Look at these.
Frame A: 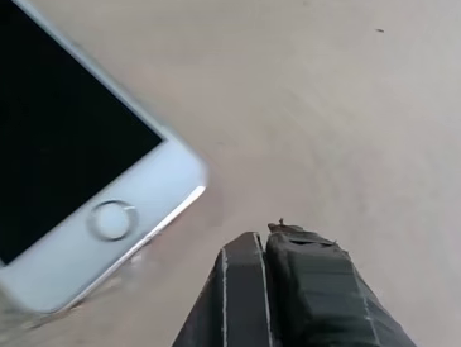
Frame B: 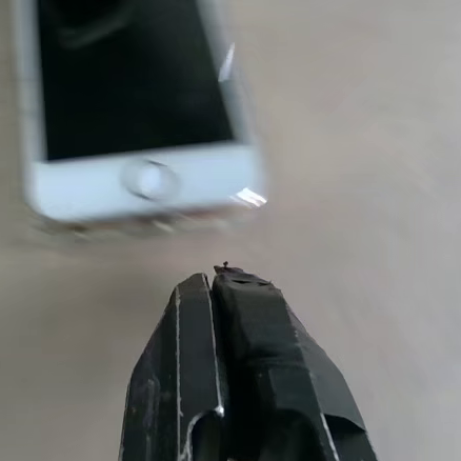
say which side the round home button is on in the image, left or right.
left
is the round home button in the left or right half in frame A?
left
